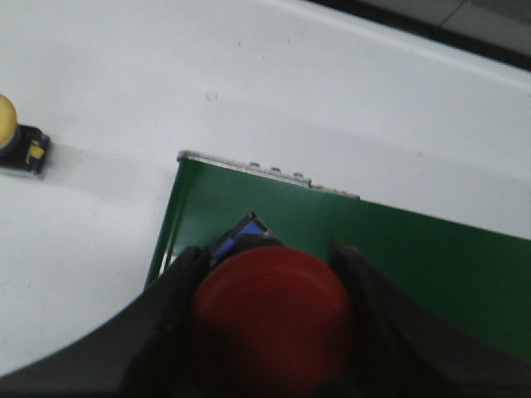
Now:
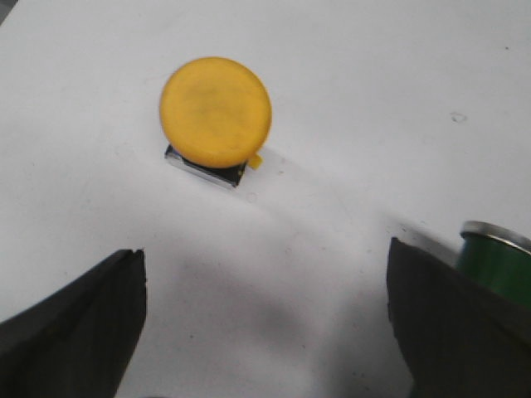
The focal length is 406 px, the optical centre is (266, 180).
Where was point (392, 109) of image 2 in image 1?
[159, 99]
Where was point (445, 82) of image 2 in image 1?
[196, 74]
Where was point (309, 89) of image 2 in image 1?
[92, 97]
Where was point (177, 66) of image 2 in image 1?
out of view
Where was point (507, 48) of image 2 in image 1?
[240, 42]
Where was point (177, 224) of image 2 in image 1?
[2, 212]
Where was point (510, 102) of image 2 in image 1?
[248, 78]
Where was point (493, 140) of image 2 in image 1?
[239, 106]
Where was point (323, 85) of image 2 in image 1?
[103, 92]
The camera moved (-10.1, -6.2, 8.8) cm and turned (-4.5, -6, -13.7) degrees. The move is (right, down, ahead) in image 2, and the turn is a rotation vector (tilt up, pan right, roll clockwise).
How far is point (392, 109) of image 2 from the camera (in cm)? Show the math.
Same point in image 1: (159, 99)
Lens distortion: small
Without the rotation = (159, 99) rotated by (4.5, 6, 13.7) degrees = (227, 49)
Disparity in x = 227 - 392 = -165 px
Pixels from centre = 227 - 266 = -39 px
Depth = (focal length × move right - pixels from centre × move ahead) / disparity = (406 × (-10.1) - (-39) × 8.8) / (-165) = (-4100.6 - (-343.2)) / (-165) = -3757.4 / (-165) = 22.8 cm
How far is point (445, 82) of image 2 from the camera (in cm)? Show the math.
Same point in image 1: (196, 74)
Lens distortion: small
Without the rotation = (196, 74) rotated by (4.5, 6, 13.7) degrees = (269, 32)
Disparity in x = 269 - 445 = -176 px
Pixels from centre = 269 - 266 = 3 px
Depth = (focal length × move right - pixels from centre × move ahead) / disparity = (406 × (-10.1) - 3 × 8.8) / (-176) = (-4100.6 - 26.4) / (-176) = -4127 / (-176) = 23.4 cm
